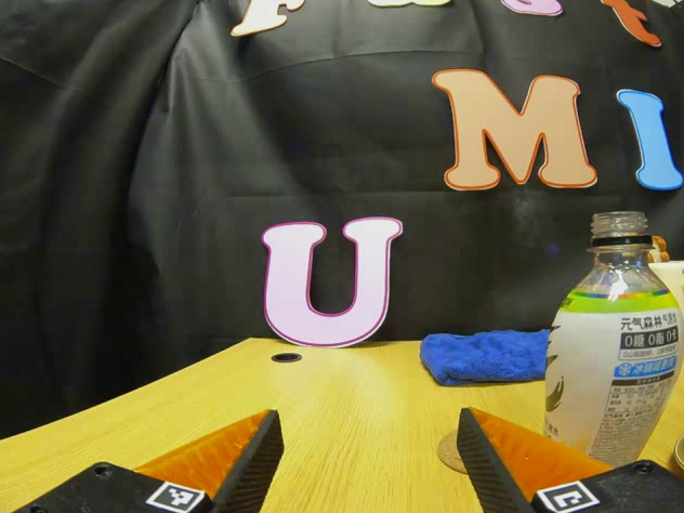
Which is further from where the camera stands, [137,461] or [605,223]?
[137,461]

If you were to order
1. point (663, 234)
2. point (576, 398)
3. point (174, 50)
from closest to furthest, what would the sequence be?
point (576, 398) < point (663, 234) < point (174, 50)

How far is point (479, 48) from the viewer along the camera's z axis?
2.122 ft

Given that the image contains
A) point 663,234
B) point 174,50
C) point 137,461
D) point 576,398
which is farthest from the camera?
point 174,50

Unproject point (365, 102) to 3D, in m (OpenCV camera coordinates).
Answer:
(0.044, -0.378, 0.680)

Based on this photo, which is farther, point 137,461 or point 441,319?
point 441,319

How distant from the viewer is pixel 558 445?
8.8 centimetres

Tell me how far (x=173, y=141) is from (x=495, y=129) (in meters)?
0.701

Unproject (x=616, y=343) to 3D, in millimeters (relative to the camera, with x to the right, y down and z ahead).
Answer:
(98, 36, 92)

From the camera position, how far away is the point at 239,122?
713mm

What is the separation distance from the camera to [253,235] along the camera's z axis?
709mm

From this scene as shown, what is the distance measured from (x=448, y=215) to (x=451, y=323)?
0.245 meters

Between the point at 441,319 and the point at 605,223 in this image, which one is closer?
the point at 605,223

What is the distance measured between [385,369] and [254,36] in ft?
3.067

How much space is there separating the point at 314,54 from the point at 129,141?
0.485m

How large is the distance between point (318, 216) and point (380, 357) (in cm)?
33.5

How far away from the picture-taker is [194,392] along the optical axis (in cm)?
38.6

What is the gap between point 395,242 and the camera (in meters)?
0.673

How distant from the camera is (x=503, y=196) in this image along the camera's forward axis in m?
0.636

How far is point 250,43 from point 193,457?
0.964m

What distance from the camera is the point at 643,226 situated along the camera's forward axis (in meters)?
0.104

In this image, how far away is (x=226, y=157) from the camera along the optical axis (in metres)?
0.709

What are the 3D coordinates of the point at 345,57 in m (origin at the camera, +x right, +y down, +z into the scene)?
(-0.002, -0.526, 0.687)
